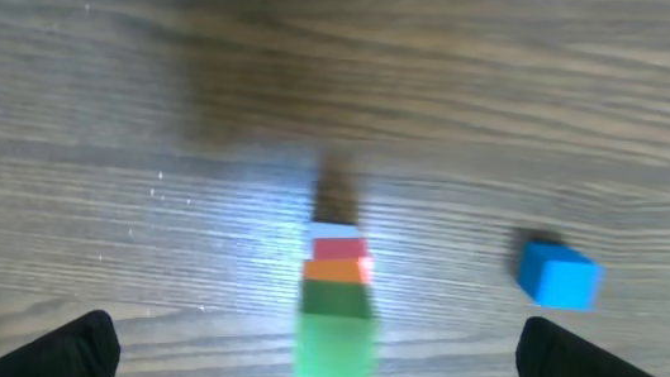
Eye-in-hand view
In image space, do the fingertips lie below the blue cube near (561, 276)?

yes

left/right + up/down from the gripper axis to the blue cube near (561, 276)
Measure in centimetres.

right by 12.4 cm / down by 5.6 cm

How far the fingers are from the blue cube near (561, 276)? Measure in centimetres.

~16.8 cm

